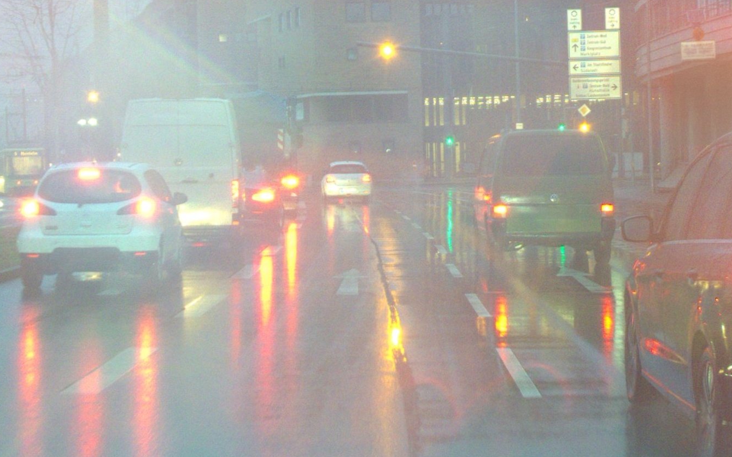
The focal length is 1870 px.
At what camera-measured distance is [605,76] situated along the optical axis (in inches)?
3102

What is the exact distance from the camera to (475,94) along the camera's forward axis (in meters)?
79.4

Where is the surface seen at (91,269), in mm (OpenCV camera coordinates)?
(-3236, 477, 22189)

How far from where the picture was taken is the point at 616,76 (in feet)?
258

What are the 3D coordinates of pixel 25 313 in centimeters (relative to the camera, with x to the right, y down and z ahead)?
(-396, 98, 2199)

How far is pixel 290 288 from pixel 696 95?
13.1 m

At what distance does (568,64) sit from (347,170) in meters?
16.7

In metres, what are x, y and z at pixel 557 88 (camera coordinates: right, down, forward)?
(8.11, -5.92, 79.18)

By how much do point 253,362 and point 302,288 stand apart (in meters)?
23.6

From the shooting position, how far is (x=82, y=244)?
871 inches

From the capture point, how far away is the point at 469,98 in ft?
261

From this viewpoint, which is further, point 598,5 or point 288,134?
point 598,5

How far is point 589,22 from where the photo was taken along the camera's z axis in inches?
3103

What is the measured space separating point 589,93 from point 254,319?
51.4 meters

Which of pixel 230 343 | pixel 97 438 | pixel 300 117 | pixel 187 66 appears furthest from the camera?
pixel 187 66

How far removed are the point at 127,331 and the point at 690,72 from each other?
114 feet

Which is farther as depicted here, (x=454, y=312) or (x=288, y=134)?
(x=454, y=312)

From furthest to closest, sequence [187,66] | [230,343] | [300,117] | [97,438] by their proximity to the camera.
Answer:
[187,66] → [300,117] → [230,343] → [97,438]

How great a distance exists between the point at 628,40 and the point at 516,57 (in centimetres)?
476

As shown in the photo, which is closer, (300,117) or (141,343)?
(141,343)

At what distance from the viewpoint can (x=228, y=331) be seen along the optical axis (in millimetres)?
29236

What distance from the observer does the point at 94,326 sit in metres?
22.2

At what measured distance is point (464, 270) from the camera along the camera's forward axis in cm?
7953
